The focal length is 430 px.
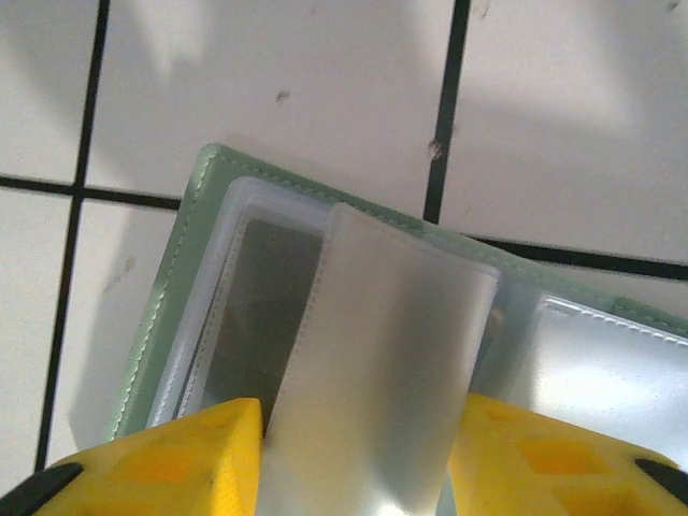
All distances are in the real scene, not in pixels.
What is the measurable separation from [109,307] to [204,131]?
5.6cm

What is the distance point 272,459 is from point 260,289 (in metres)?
0.041

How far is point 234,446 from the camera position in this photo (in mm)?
73

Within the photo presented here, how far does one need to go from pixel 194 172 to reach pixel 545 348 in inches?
3.85

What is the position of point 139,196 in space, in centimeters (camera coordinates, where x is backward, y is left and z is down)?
(-11.7, 5.7, -1.8)

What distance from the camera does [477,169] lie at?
0.099m

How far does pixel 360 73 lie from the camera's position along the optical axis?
0.105 meters

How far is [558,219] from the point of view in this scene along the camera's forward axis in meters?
0.095

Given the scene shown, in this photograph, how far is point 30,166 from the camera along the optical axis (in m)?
0.125

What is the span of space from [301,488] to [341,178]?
75 mm

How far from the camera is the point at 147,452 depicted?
0.070 meters

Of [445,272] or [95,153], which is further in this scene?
[95,153]

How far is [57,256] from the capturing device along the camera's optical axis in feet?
0.402

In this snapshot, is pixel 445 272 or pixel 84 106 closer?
pixel 445 272

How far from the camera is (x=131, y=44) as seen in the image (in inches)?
4.66

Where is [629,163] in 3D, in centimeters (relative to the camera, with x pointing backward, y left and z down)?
(-9.2, -6.3, -2.2)

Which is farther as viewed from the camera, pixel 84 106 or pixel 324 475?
pixel 84 106
